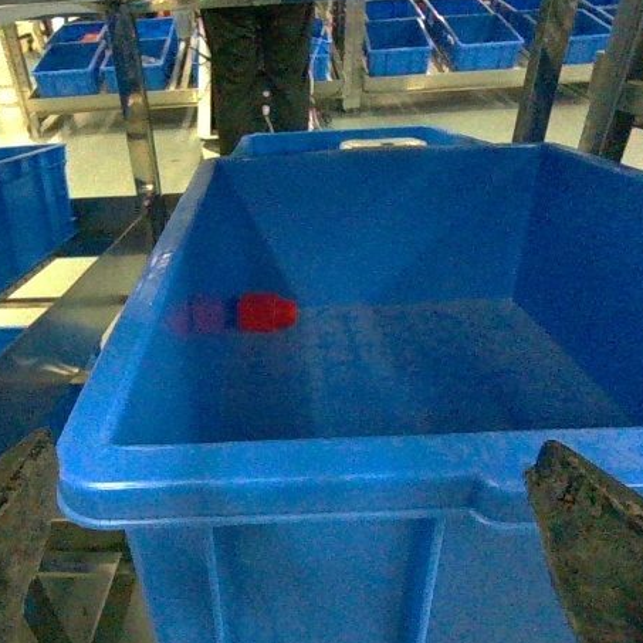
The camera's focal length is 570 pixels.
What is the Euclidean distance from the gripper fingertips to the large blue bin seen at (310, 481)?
About 6.0 cm.
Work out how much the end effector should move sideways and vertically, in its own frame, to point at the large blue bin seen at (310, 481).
0.9 cm to the right, 4.6 cm down.
